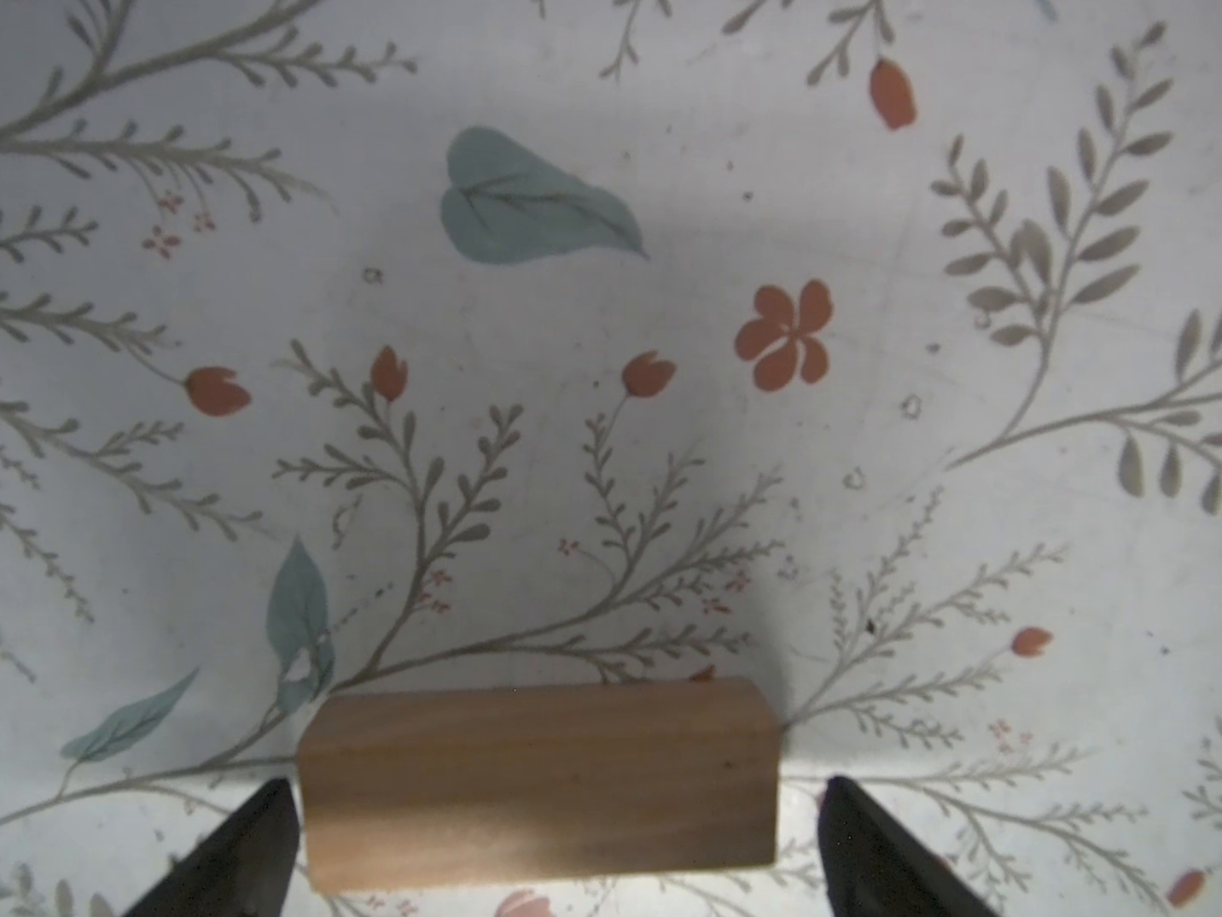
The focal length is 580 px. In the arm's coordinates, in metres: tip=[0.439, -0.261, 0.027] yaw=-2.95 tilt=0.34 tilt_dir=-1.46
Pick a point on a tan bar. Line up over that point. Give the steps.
Tan bar: pixel (536, 788)
Going straight down, the gripper lands at: (551, 816)
Gap right in the picture ≈ -0.002 m
Gap up in the picture ≈ 0.006 m
Picture right, in the arm's axes = (cos(yaw), sin(yaw)) = (cos(-2.95), sin(-2.95)) = (-0.982, -0.190)
Picture up, in the arm's axes = (-sin(yaw), cos(yaw)) = (0.190, -0.982)
Move = gap right × picture right + gap up × picture up = -0.002 × (-0.982, -0.190) + 0.006 × (0.190, -0.982) = (0.003, -0.006) m
Target = tip + move = (0.439, -0.261) + (0.003, -0.006) = (0.442, -0.267) m
Distance to move = √(0.003² + (-0.006)²) = 0.007 m
Already lined up (within 0.02 m)? 0.007 < 0.02, so yes
